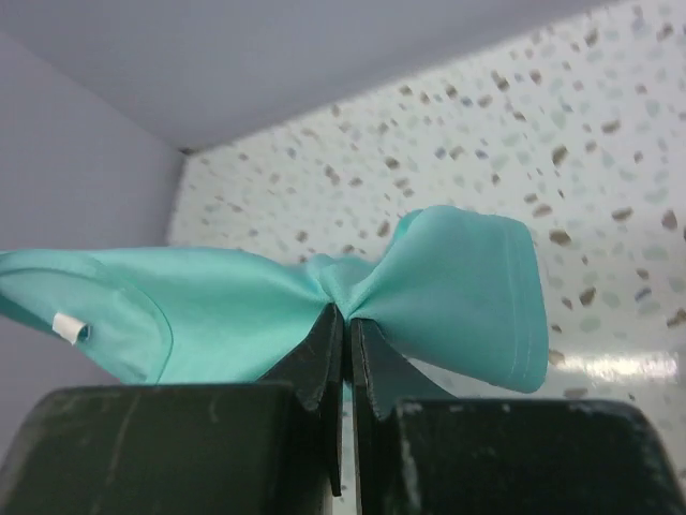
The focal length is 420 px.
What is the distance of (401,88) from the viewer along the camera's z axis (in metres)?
0.647

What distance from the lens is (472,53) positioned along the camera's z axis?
1.969 ft

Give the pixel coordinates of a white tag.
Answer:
[69,325]

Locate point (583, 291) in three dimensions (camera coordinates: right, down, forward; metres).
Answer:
(0.234, 0.027, 0.421)

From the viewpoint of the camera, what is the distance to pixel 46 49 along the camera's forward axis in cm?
69.3

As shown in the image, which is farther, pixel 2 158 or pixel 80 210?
pixel 80 210

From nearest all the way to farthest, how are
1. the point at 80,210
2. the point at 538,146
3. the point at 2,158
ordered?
the point at 538,146
the point at 2,158
the point at 80,210

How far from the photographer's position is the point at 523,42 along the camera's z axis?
0.560 meters

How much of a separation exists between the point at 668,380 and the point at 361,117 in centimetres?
52.4

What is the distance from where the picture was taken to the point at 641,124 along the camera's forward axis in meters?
0.446

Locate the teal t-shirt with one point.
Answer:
(450, 290)

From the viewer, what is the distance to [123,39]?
65.9cm

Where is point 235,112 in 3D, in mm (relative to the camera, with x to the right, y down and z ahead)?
(-222, -290, 802)

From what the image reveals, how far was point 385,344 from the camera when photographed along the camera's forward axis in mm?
103

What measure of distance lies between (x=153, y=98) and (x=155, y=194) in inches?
7.80

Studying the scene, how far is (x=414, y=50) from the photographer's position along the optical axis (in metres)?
0.637

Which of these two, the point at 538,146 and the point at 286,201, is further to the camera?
the point at 286,201

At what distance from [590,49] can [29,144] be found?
33.30 inches

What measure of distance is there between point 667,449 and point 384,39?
601mm
